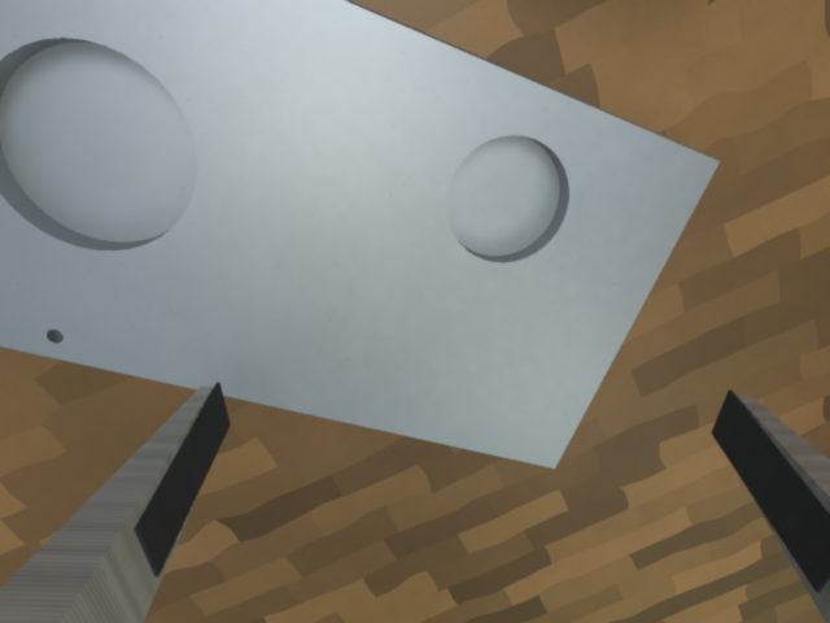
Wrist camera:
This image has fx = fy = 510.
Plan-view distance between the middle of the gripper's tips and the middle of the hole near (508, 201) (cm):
4 centimeters
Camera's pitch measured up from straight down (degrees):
24°
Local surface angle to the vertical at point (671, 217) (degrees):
90°
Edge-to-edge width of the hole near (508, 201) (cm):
3 centimeters
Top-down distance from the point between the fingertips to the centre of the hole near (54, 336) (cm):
10 centimeters
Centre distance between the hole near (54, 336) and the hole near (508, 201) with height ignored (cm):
13 centimeters
